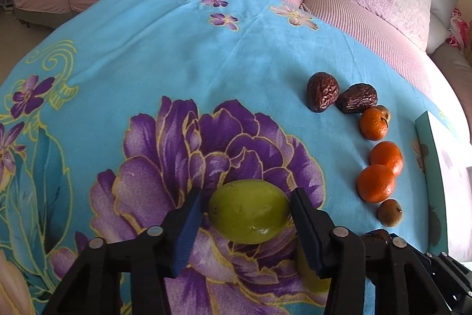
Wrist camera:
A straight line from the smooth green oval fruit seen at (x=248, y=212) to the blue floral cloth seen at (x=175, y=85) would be 119 mm long.
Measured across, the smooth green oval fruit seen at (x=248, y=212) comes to 45 mm.
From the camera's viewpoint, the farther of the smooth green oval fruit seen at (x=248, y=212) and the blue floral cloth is the blue floral cloth.
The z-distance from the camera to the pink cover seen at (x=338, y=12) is 422 mm.
